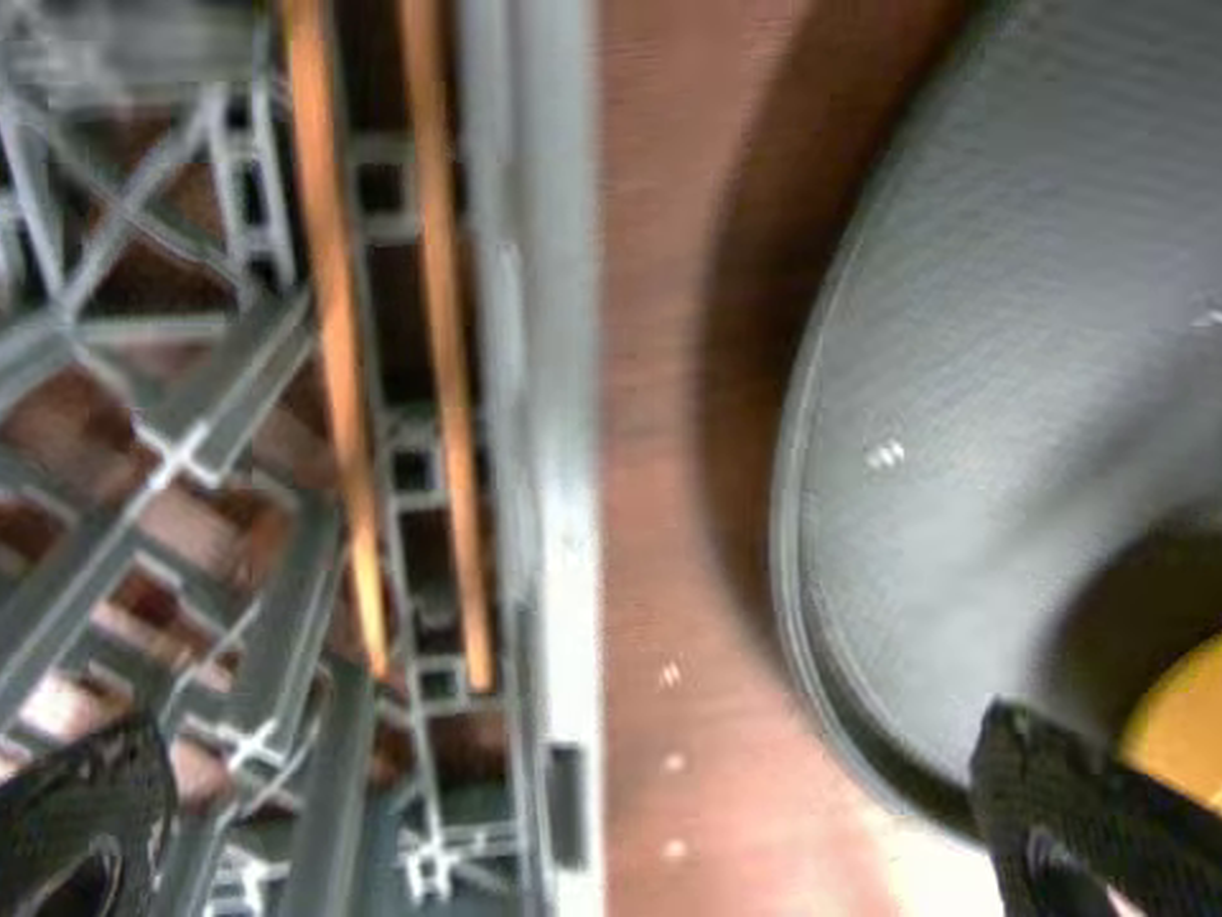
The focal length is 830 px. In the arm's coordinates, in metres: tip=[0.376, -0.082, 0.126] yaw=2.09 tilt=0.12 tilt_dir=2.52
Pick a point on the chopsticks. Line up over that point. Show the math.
Chopsticks: at (337, 332)
Where the gripper would land: (552, 603)
Offset right in the image ≈ -0.041 m
Offset up in the image ≈ 0.022 m
Image right, in the arm's axes = (cos(yaw), sin(yaw)) = (cos(2.09), sin(2.09)) = (-0.496, 0.868)
Image up, in the arm's axes = (-sin(yaw), cos(yaw)) = (-0.868, -0.496)
Move = offset right × image right + offset up × image up = -0.041 × (-0.496, 0.868) + 0.022 × (-0.868, -0.496) = (0.001, -0.046) m
Goal = tip + move = (0.376, -0.082) + (0.001, -0.046) = (0.377, -0.128) m
Distance to move = √(0.001² + (-0.046)²) = 0.046 m
Lined up before moving (within 0.02 m)? 0.046 ≥ 0.02, so no
